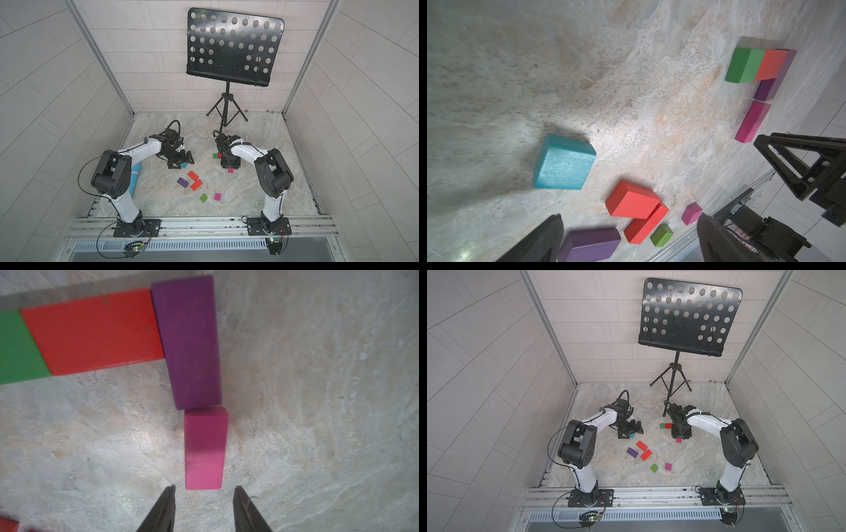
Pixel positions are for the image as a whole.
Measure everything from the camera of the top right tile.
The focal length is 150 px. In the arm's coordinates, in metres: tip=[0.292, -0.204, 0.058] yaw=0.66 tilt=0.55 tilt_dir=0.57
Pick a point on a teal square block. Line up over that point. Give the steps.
Teal square block: at (565, 163)
Going straight down, the gripper lands at: (603, 175)
Offset right in the picture ≈ -0.028 m
Offset up in the picture ≈ 0.034 m
Picture right, in the arm's axes = (cos(yaw), sin(yaw)) = (cos(0.66), sin(0.66)) = (0.790, 0.613)
Picture up, in the arm's axes = (-sin(yaw), cos(yaw)) = (-0.613, 0.790)
Move = offset right · picture right + offset up · picture up = -0.028 · (0.790, 0.613) + 0.034 · (-0.613, 0.790) = (-0.043, 0.010) m
New position = tip + move = (0.292, -0.204) + (-0.043, 0.010) = (0.249, -0.194) m
Length of the move = √((-0.043)² + 0.010²) = 0.044 m
Lined up before the move (within 0.02 m)? 0.044 ≥ 0.02, so no
